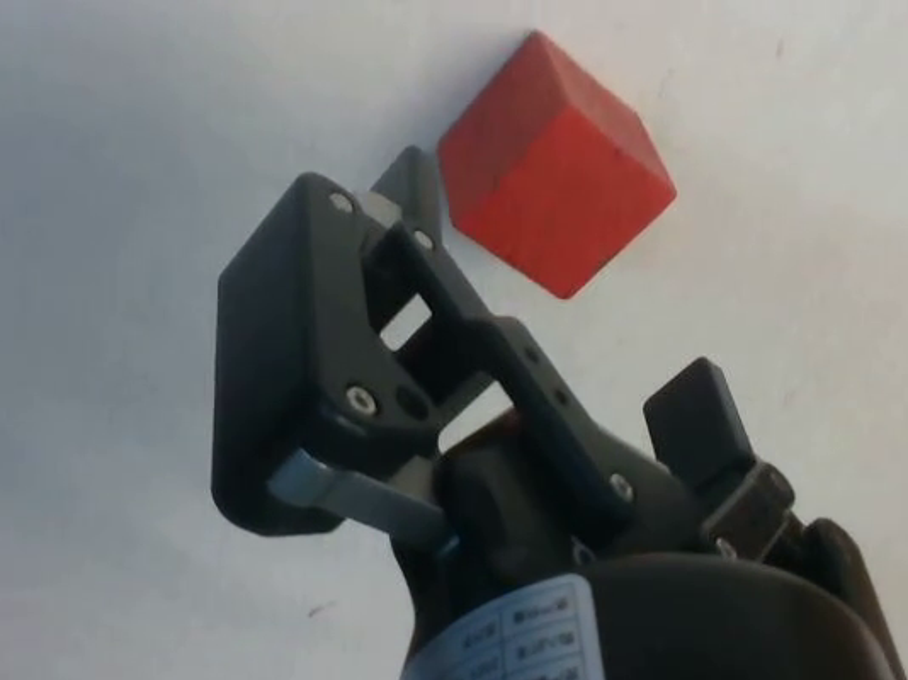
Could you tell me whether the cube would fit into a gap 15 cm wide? Yep.
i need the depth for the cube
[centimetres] 29.4 cm.
